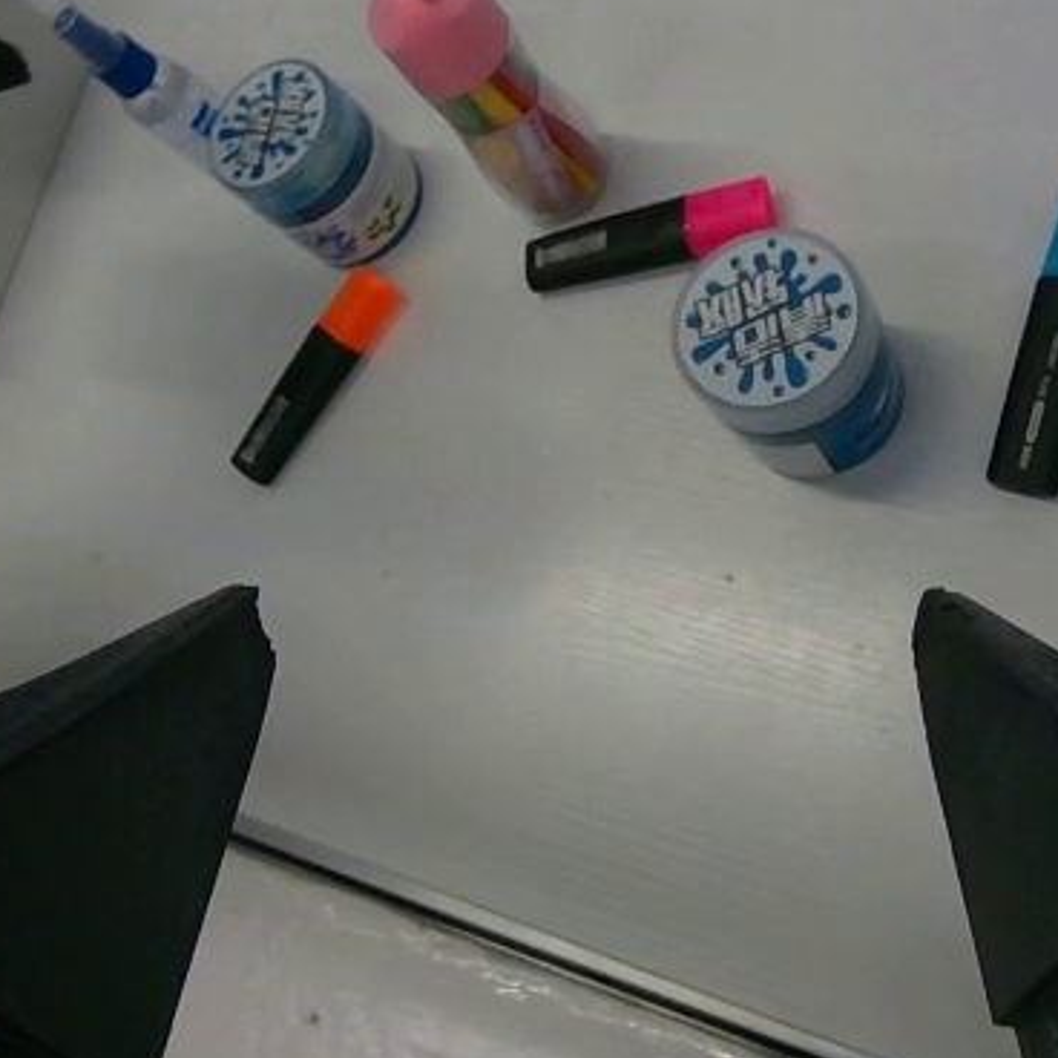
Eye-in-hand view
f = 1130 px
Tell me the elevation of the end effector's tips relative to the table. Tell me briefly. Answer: The tool tip's height over the table is 0.247 m.
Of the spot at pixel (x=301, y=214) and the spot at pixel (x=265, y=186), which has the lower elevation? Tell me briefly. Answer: The one that's lower is the spot at pixel (x=301, y=214).
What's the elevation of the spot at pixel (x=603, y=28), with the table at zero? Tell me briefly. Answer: Relative to the table, the height of the spot at pixel (x=603, y=28) is 0.000 m.
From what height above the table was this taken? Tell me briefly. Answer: The lens's height over the table is 0.382 m.
